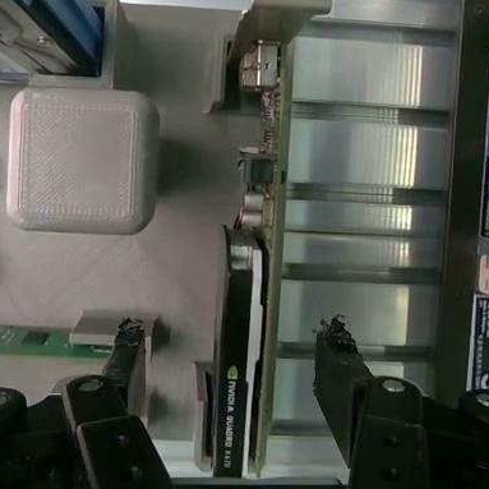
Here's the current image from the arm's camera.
the grey parts holder located at (83,144) - width	2.9cm
